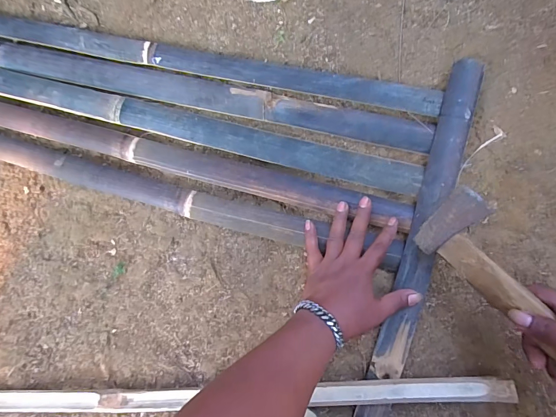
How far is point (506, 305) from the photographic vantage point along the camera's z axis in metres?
0.324

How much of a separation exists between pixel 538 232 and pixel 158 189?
0.531 m

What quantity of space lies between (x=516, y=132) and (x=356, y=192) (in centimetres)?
22.9

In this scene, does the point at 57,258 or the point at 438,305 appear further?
the point at 57,258

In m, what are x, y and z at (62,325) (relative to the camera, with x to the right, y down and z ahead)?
(-0.332, 0.182, 0.538)

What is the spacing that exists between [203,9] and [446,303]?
574 mm

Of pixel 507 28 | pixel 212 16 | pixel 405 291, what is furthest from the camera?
pixel 212 16

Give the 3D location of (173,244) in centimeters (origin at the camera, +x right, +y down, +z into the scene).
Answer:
(-15.6, 5.4, 51.1)

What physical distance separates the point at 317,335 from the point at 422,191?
0.231 m

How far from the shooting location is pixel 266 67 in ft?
1.603

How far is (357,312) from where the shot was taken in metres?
0.378

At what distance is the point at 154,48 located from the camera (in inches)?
21.24

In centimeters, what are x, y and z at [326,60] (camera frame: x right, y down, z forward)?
(7.4, -22.0, 48.7)

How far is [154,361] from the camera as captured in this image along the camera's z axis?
1.622 feet

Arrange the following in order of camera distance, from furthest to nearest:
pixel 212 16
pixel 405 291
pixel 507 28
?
pixel 212 16, pixel 507 28, pixel 405 291

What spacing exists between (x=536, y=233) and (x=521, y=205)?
0.041m

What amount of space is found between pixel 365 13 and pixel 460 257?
373 millimetres

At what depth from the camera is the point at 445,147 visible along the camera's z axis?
0.418 metres

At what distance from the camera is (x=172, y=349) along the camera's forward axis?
0.490 metres

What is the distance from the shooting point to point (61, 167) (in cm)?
55.3

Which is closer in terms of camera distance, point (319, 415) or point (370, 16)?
point (319, 415)

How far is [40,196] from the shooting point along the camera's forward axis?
57.5 centimetres
